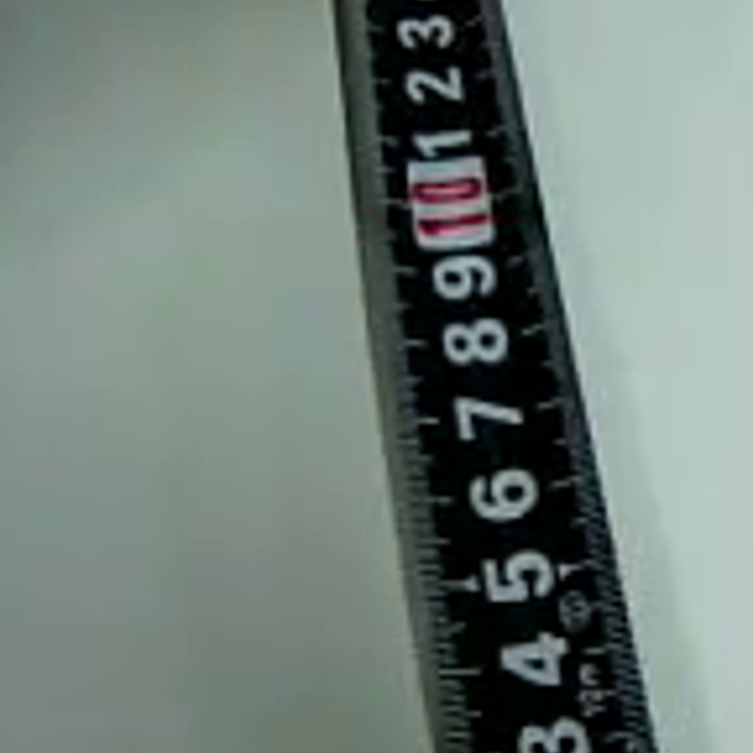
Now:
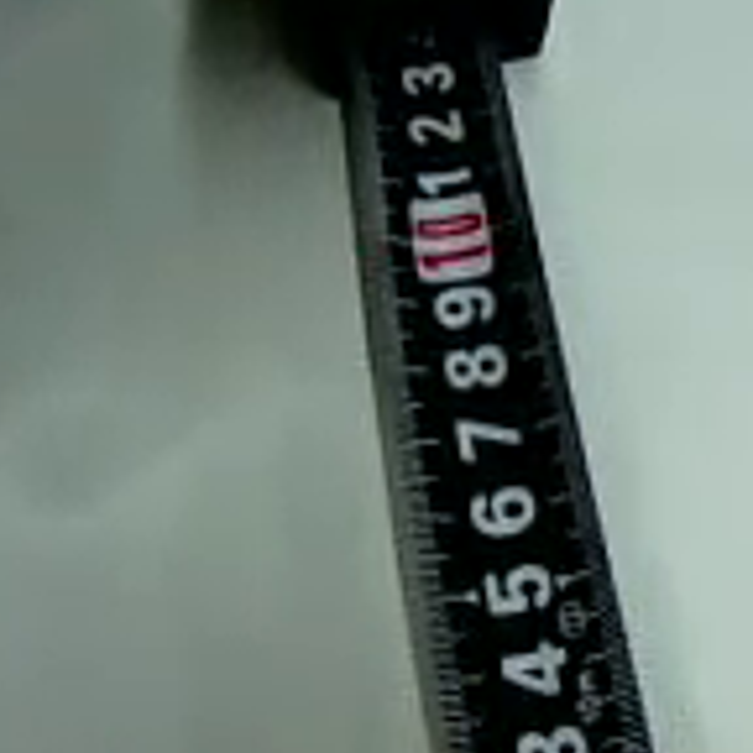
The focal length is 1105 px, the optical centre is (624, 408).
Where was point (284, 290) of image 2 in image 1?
[267, 77]
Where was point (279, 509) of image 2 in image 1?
[254, 271]
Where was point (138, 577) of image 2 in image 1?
[120, 339]
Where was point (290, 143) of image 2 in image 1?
out of view
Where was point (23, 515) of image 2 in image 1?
[15, 289]
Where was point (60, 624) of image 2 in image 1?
[45, 387]
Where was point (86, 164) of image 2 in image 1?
out of view
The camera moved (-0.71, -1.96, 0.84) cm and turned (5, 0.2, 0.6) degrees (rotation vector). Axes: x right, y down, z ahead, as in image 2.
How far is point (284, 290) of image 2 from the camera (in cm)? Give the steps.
In image 1: (267, 77)
Lens distortion: too large to triangulate
Depth by eye ≈ 15.6 cm
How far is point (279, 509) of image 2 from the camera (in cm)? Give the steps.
In image 1: (254, 271)
Lens distortion: too large to triangulate
Depth by eye ≈ 14.4 cm
